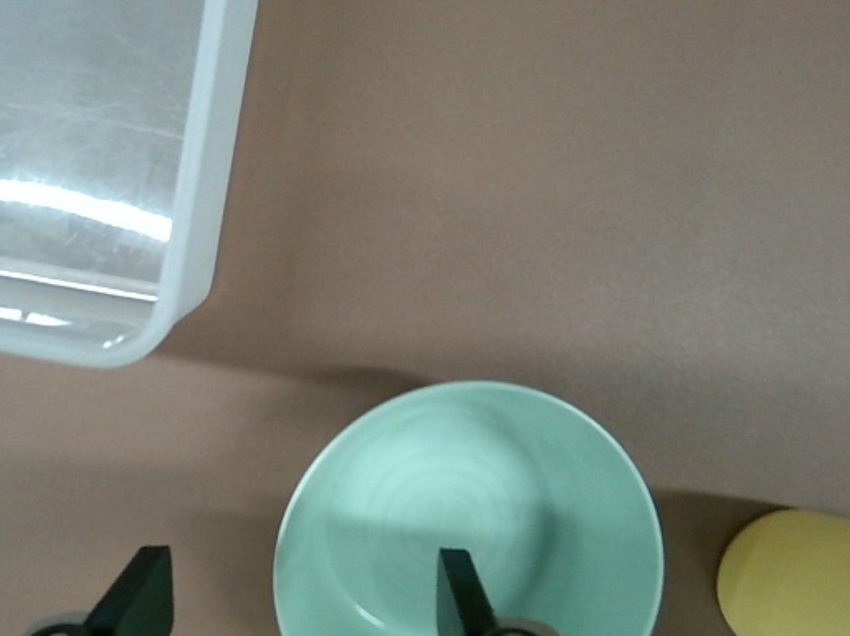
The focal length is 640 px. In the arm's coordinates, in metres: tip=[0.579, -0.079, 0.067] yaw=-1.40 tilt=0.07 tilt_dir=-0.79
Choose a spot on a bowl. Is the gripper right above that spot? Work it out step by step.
Bowl: pixel (490, 468)
Going straight down, the gripper lands at: (303, 544)
Error right in the picture ≈ 0.066 m
Error up in the picture ≈ 0.019 m
Picture right, in the arm's axes = (cos(yaw), sin(yaw)) = (cos(-1.40), sin(-1.40)) = (0.170, -0.985)
Picture up, in the arm's axes = (-sin(yaw), cos(yaw)) = (0.985, 0.170)
Move = error right × picture right + error up × picture up = 0.066 × (0.170, -0.985) + 0.019 × (0.985, 0.170) = (0.030, -0.062) m
Goal = tip + move = (0.579, -0.079) + (0.030, -0.062) = (0.609, -0.141) m
Distance to move = √(0.030² + (-0.062)²) = 0.069 m
Lined up (within 0.02 m)? 0.069 ≥ 0.02, so no
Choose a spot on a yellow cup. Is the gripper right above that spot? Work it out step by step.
Yellow cup: pixel (791, 587)
Going straight down, the gripper lands at: (303, 544)
Error right in the picture ≈ 0.157 m
Error up in the picture ≈ -0.016 m
Picture right, in the arm's axes = (cos(yaw), sin(yaw)) = (cos(-1.40), sin(-1.40)) = (0.170, -0.985)
Picture up, in the arm's axes = (-sin(yaw), cos(yaw)) = (0.985, 0.170)
Move = error right × picture right + error up × picture up = 0.157 × (0.170, -0.985) + (-0.016) × (0.985, 0.170) = (0.011, -0.157) m
Goal = tip + move = (0.579, -0.079) + (0.011, -0.157) = (0.590, -0.236) m
Distance to move = √(0.011² + (-0.157)²) = 0.157 m
Lined up (within 0.02 m)? 0.157 ≥ 0.02, so no
